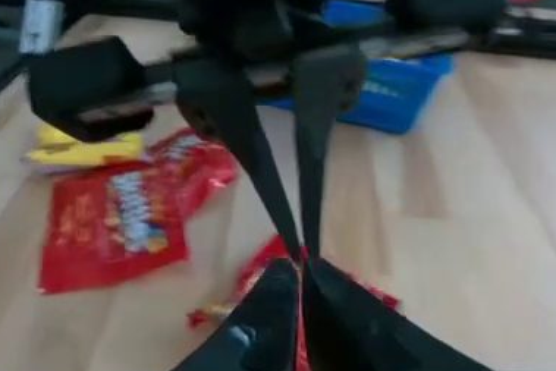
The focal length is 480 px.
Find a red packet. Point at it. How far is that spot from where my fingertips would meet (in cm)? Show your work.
Where the fingertips would meet: at (310, 284), depth: about 10.9 cm
Red packet: at (116, 222), depth: about 24.4 cm
Forward = object depth - fingertip depth = 24.4 - 10.9 = 13.5 cm
Right of the fingertips: about -8.6 cm
Down from the fingertips: about -0.9 cm
Total distance = sqrt(forward^2 + right^2 + down^2) = sqrt(13.5^2 + (-8.6)^2 + (-0.9)^2) = 16.0 cm
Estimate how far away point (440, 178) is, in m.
0.315
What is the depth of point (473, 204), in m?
0.295
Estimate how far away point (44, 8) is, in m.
0.423
